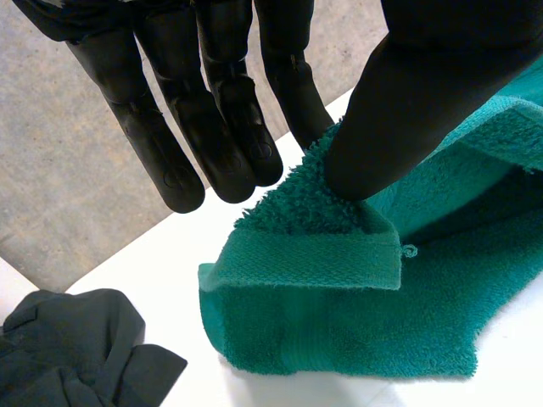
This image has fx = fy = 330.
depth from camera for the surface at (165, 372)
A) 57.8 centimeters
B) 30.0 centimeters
B
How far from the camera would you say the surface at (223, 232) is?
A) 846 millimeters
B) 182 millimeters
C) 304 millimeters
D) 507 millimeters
D
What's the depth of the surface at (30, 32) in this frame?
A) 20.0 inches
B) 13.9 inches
A
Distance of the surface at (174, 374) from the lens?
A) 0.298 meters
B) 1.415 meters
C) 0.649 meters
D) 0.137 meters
A
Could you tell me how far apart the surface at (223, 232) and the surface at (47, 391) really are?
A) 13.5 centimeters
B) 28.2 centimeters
B
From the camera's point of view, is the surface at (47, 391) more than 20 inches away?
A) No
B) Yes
A
